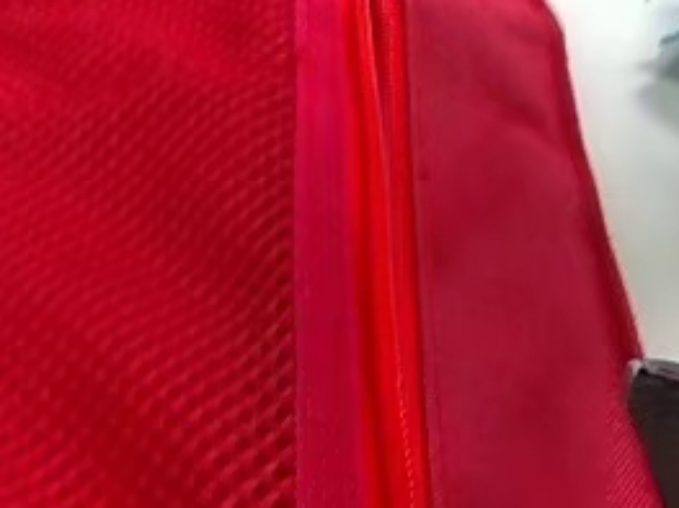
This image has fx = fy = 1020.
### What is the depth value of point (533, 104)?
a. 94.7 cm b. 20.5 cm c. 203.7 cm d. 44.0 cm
b.

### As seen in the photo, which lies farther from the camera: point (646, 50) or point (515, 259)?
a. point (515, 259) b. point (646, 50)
b.

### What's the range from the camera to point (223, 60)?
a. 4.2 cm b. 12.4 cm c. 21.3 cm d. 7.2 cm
c.

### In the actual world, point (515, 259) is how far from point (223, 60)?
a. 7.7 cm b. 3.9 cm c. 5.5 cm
a.

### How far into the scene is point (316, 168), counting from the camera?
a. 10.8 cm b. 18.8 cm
b.

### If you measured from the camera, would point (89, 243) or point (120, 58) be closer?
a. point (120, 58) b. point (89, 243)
b.

